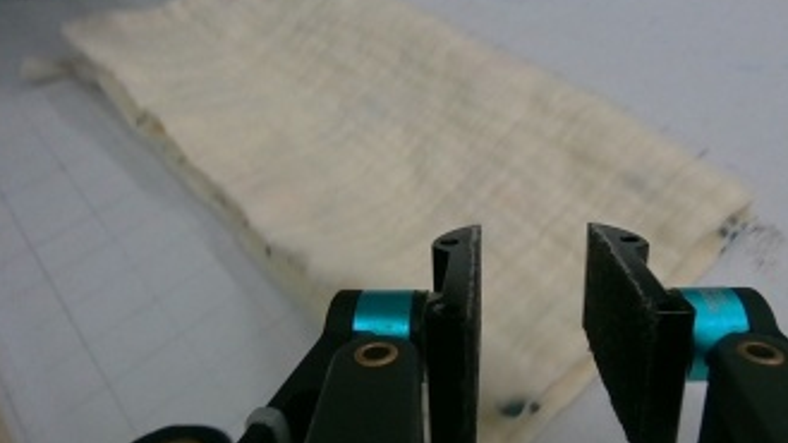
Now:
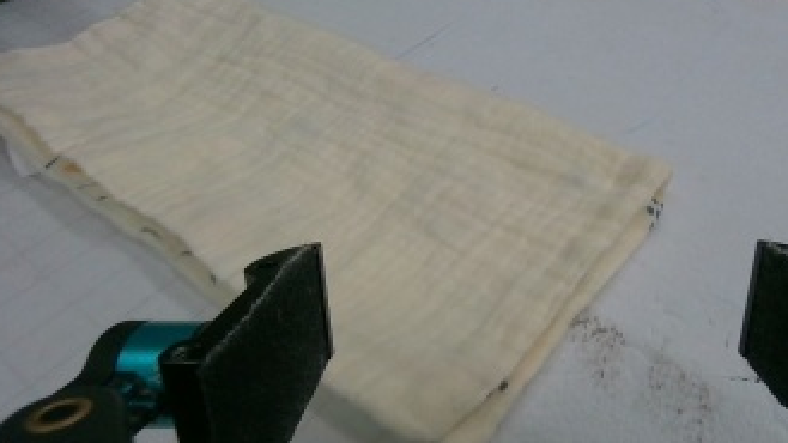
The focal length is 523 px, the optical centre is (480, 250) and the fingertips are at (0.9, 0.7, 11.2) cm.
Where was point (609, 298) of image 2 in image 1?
[765, 202]
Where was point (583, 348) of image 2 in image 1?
[743, 240]
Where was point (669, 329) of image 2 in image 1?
out of view
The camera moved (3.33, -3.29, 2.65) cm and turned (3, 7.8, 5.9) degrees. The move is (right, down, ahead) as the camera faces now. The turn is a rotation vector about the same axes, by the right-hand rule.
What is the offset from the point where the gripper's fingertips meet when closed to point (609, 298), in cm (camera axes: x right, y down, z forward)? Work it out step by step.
Same point in image 1: (765, 202)
Lens distortion: small
With the camera's turn undone = (765, 202) rotated by (-3, -7.8, -5.9) degrees = (673, 208)
Parallax in y = 208 − 298 = -90 px
Pixels from centre = 208 − 250 = -42 px
Depth = (focal length × move down − pixels from centre × move ahead) / parallax = (523 × (-3.29) − (-42) × 2.65) / (-90) = (-1720.67 − (-111.3)) / (-90) = -1609.37 / (-90) = 17.9 cm
Right of the camera = (x − centre x) × depth / focal length = (609 − 480) × 17.9 / 523 = 4.4 cm
Down from the camera = (y − centre y) × depth / focal length = (298 − 250) × 17.9 / 523 = 1.6 cm
Offset = (right, down, depth) − fingertips = (4.4, 1.6, 17.9) − (0.9, 0.7, 11.2) = (3.5, 0.9, 6.7) cm
Would the fingertips close on that exact spot? no
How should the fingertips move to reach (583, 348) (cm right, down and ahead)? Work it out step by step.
Same point in image 1: (743, 240)
Lens distortion: small
With the camera's turn undone = (743, 240) rotated by (-3, -7.8, -5.9) degrees = (658, 245)
Parallax in y = 245 − 348 = -103 px
Pixels from centre = 245 − 250 = -5 px
Depth = (focal length × move down − pixels from centre × move ahead) / parallax = (523 × (-3.29) − (-5) × 2.65) / (-103) = (-1720.67 − (-13.25)) / (-103) = -1707.42 / (-103) = 16.6 cm
Right of the camera = (x − centre x) × depth / focal length = (583 − 480) × 16.6 / 523 = 3.3 cm
Down from the camera = (y − centre y) × depth / focal length = (348 − 250) × 16.6 / 523 = 3.1 cm
Offset = (right, down, depth) − fingertips = (3.3, 3.1, 16.6) − (0.9, 0.7, 11.2) = (2.4, 2.4, 5.4) cm
Would the fingertips close on that exact spot? no
